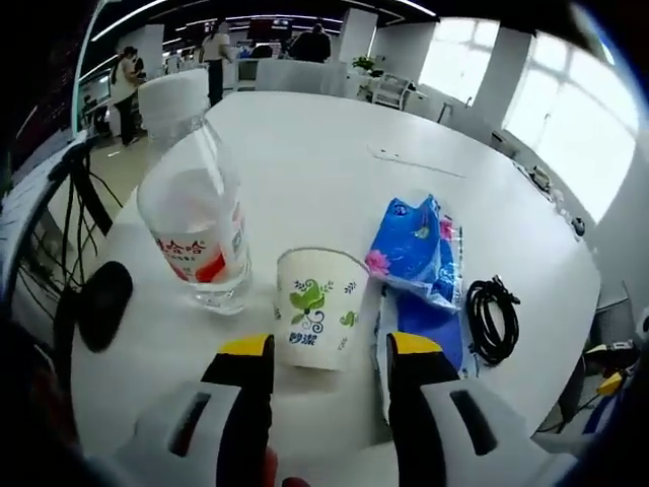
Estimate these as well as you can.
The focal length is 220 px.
Need the closer of point <504, 292> and point <482, 130> to the camera. Answer in JSON.
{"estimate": "point <504, 292>"}
Need the closer of point <273, 170> and point <454, 335> to the camera. Answer in JSON.
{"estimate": "point <454, 335>"}
Need the closer of point <235, 297> and point <451, 182> to the camera. Answer in JSON.
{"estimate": "point <235, 297>"}
How far is point <172, 153> from where the picture was taken in m? Answer in JSON.
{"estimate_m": 0.065}
